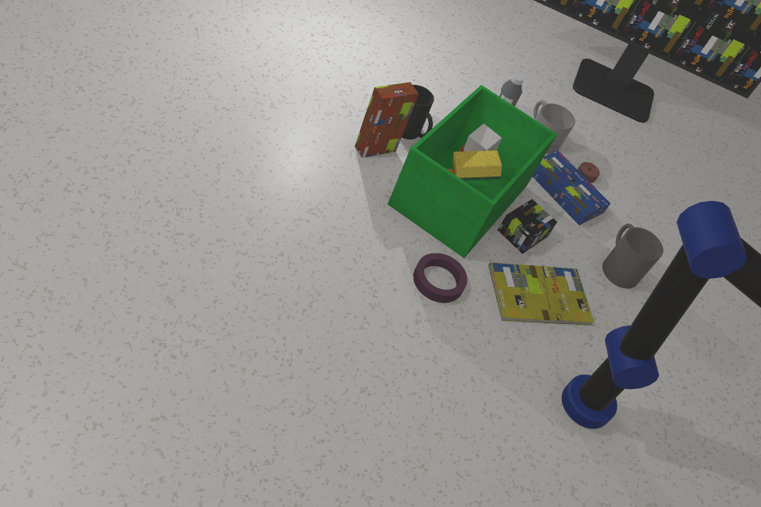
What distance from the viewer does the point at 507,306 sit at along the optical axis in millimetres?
1642

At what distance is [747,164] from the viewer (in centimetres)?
219.2

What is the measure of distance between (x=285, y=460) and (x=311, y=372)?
0.172 meters

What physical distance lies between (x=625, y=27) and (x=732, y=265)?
1.122 m

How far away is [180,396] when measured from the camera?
1348 millimetres

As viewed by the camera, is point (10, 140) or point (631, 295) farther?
point (631, 295)

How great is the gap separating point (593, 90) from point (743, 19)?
397mm

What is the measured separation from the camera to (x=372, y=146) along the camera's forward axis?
1.795 metres

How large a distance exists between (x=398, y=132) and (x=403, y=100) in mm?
100

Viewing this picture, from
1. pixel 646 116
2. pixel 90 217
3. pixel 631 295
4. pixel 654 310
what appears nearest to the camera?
pixel 654 310

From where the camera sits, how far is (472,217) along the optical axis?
1.629m

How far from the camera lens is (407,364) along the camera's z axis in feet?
4.940

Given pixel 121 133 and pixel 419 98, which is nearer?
pixel 121 133

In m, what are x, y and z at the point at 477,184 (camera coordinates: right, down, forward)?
(0.220, -0.157, 1.855)

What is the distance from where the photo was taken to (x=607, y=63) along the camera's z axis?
7.597 feet

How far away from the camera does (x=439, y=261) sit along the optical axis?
5.447ft

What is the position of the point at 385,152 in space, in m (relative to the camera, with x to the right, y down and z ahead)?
(0.012, -0.226, 1.837)
